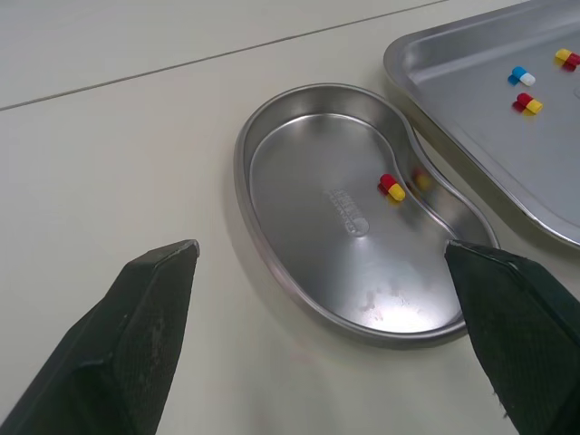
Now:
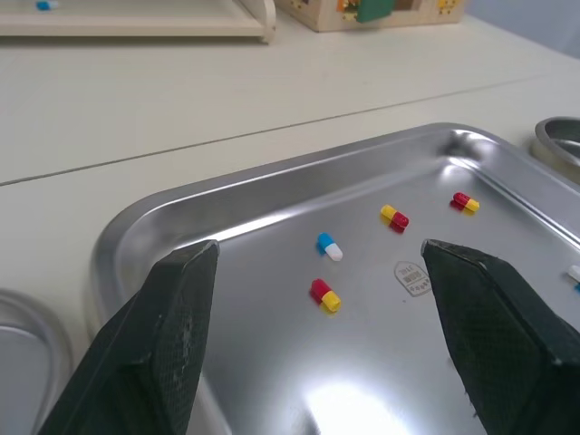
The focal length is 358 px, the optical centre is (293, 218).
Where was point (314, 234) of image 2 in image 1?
[509, 68]
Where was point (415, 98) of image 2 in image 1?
out of view
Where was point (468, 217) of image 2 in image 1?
out of view
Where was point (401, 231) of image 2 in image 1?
[572, 69]
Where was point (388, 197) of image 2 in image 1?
[558, 45]
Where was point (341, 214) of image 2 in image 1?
[523, 57]
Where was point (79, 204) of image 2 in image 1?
[334, 49]
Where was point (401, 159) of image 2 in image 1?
[567, 15]
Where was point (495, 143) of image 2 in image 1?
out of view
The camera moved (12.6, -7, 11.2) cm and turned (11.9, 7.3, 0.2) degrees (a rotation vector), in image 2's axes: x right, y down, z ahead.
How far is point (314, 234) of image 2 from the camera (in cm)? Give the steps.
Same point in image 1: (509, 68)
Lens distortion: small
Corrected for the turn = (509, 68) rotated by (-11.9, -7.3, -0.2) degrees = (440, 155)
Parallax in x = 440 - 314 = 126 px
Pixels from centre = 440 - 293 = 147 px
Depth = (focal length * move right - pixels from centre * move ahead) / parallax = (358 * 12.6 - 147 * 11.2) / 126 = (4510.8 - 1646.4) / 126 = 2864.4 / 126 = 22.7 cm
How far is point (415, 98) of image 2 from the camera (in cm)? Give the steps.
Same point in image 1: out of view, so can't triangulate
Depth ≈ 38.0 cm
